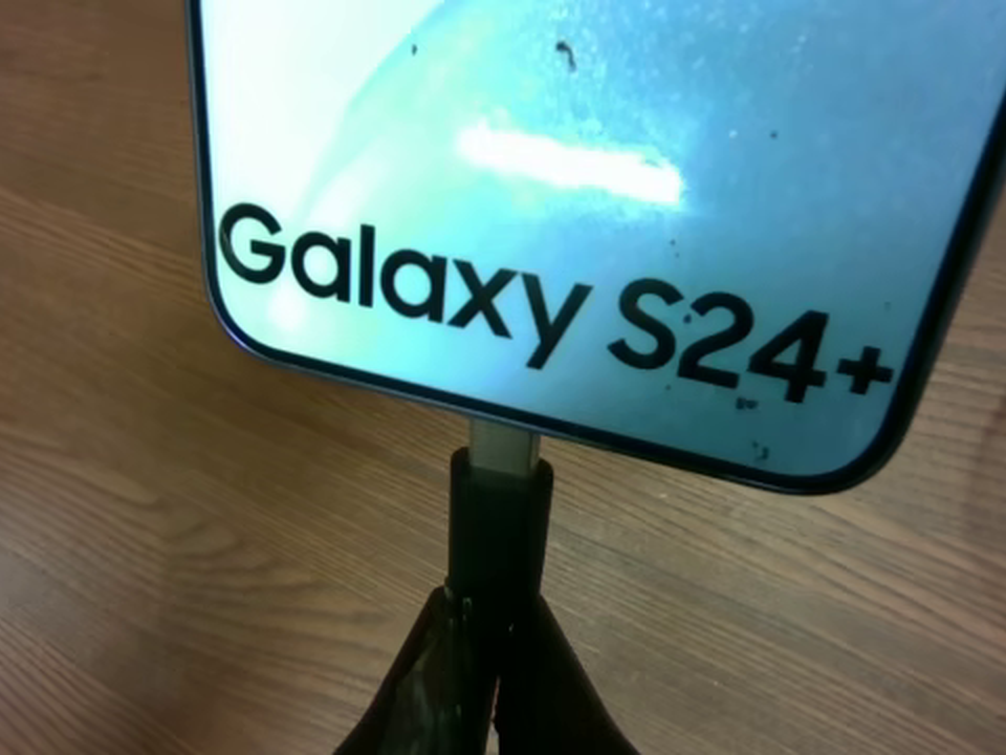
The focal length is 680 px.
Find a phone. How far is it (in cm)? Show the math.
Pixel: (598, 219)
Opposite edges: (204, 246), (977, 246)
Size in the image = 977 - 204 = 773 px
Physical size ≈ 7.2 cm
Distance = focal length · physical size / size in the image = 680 · 7.2 / 773 = 6.3 cm
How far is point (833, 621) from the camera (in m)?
0.35
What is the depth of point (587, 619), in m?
0.38
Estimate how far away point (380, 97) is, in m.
0.06
